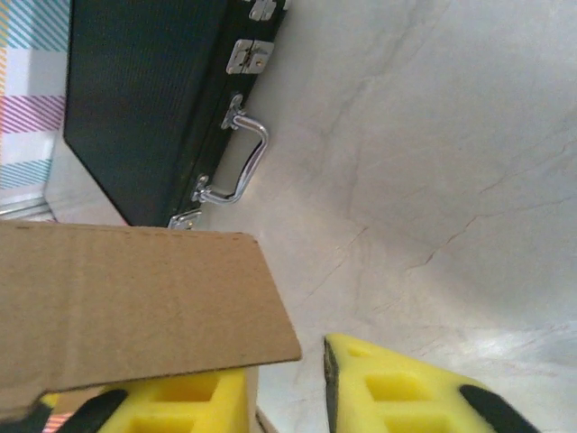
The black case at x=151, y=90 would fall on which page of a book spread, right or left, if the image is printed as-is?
Left

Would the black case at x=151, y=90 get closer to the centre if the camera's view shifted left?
Yes

